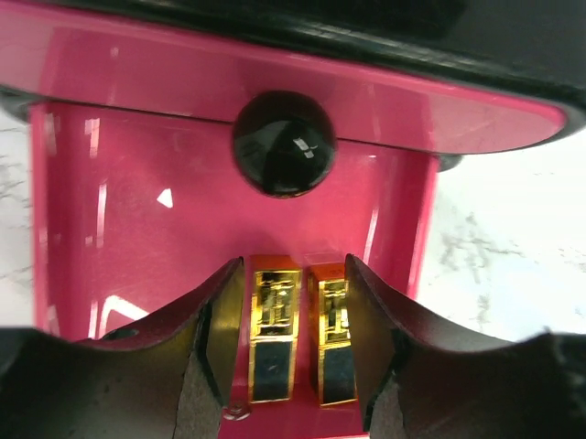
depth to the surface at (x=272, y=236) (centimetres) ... 19
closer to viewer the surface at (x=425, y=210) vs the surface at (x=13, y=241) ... surface at (x=425, y=210)
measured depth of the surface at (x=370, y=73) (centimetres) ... 8
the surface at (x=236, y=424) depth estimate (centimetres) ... 17
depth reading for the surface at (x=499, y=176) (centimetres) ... 31
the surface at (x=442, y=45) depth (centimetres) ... 8
